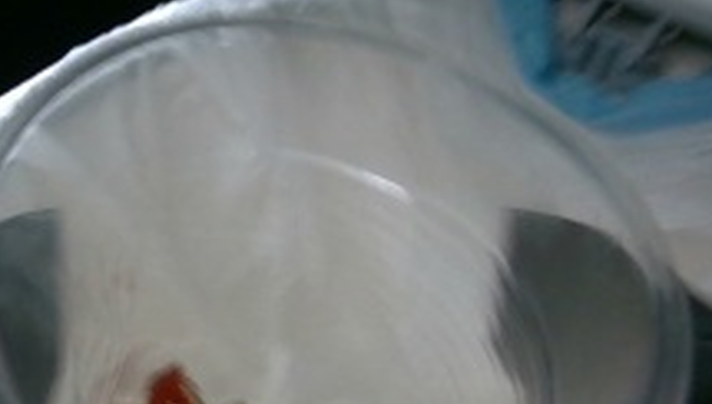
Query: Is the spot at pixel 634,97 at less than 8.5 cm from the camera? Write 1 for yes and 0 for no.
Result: 0
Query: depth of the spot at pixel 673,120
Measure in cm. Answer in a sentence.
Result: Seen from the camera, the spot at pixel 673,120 lies at a depth of 16.8 cm.
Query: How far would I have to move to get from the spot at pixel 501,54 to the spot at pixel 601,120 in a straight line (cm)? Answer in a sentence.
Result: Between the spot at pixel 501,54 and the spot at pixel 601,120, the distance is 2.8 cm.
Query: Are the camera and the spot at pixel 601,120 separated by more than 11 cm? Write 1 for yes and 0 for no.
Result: 1
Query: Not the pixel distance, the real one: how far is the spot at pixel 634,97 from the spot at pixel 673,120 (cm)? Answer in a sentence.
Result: The vector from the spot at pixel 634,97 to the spot at pixel 673,120 has a length of 0.9 cm.
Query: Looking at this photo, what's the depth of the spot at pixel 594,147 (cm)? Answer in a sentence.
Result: Relative to the camera, the spot at pixel 594,147 sits at a depth of 16.8 cm.
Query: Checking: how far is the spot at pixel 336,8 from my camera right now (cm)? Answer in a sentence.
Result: In this image, the depth of the spot at pixel 336,8 is roughly 19.2 cm.
